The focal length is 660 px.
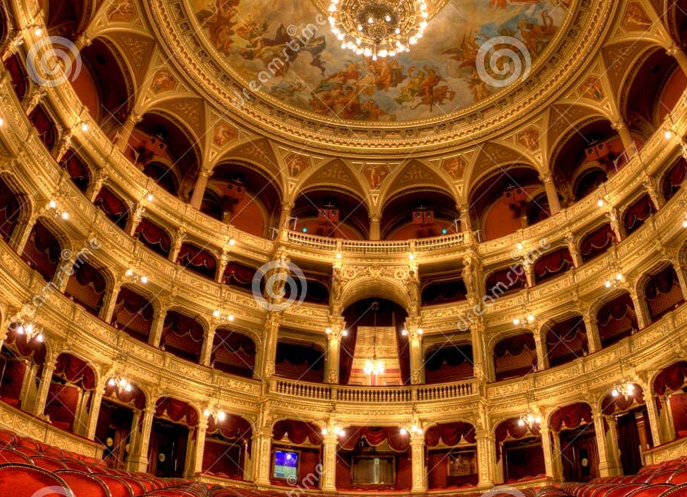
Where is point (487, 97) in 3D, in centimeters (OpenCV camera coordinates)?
(477, -499, 2136)

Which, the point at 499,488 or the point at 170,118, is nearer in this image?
the point at 499,488

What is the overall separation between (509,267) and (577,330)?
2.74 metres

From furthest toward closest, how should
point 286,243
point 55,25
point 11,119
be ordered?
point 286,243 > point 55,25 > point 11,119

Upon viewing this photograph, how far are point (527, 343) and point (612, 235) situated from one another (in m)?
4.00

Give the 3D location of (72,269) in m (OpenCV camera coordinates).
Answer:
(-6.29, 0.45, 16.12)

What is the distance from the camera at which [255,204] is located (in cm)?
2240

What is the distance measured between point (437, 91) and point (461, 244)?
5414mm

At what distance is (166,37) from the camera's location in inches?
759

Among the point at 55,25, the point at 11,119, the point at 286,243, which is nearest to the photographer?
the point at 11,119

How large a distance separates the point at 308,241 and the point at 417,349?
4.73 meters

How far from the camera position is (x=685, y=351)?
14.2 meters

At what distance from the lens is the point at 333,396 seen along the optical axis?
60.1 feet

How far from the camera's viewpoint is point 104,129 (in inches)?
754

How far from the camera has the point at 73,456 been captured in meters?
12.6

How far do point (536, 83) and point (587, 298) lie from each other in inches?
285

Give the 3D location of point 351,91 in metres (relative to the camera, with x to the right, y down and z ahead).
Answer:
(0.29, -5.29, 22.05)

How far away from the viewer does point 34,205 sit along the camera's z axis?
14.9m

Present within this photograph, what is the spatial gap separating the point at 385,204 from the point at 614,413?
10.2 meters

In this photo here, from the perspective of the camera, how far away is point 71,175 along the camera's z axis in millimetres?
16914

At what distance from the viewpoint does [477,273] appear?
19768 millimetres

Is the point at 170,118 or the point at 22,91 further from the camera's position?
the point at 170,118

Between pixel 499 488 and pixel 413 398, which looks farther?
pixel 413 398
